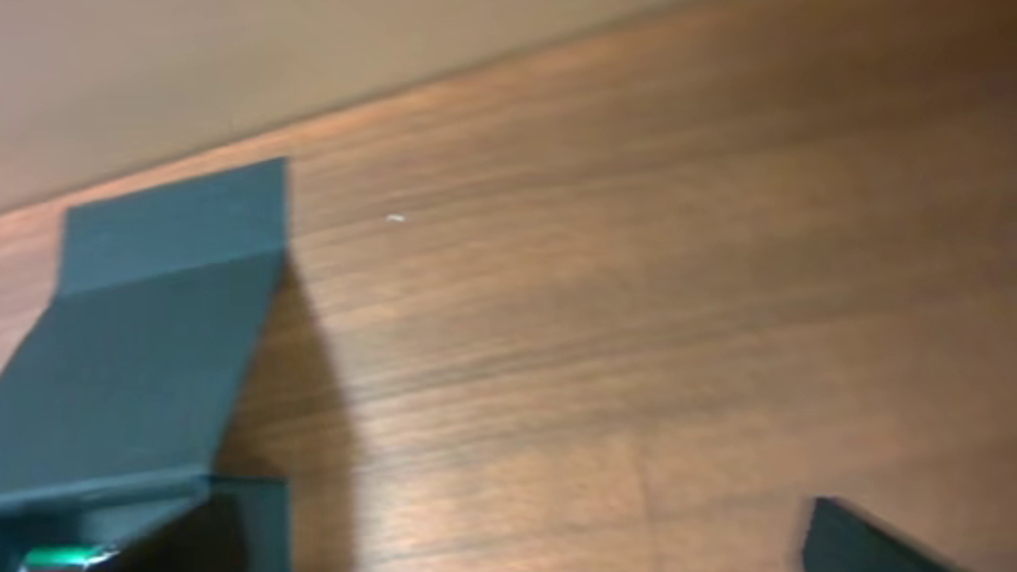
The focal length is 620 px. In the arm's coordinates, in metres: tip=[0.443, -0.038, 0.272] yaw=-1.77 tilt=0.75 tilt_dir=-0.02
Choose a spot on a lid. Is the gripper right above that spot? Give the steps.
Lid: at (101, 415)
Where the gripper would land: (604, 505)
Offset right in the image ≈ -0.301 m
Offset up in the image ≈ 0.047 m
Image right, in the arm's axes = (cos(yaw), sin(yaw)) = (cos(-1.77), sin(-1.77)) = (-0.198, -0.980)
Image up, in the arm's axes = (-sin(yaw), cos(yaw)) = (0.980, -0.198)
Move = offset right × image right + offset up × image up = -0.301 × (-0.198, -0.980) + 0.047 × (0.980, -0.198) = (0.106, 0.286) m
Target = tip + move = (0.443, -0.038) + (0.106, 0.286) = (0.549, 0.248) m
Distance to move = √(0.106² + 0.286²) = 0.305 m
Lined up (within 0.02 m)? 0.305 ≥ 0.02, so no
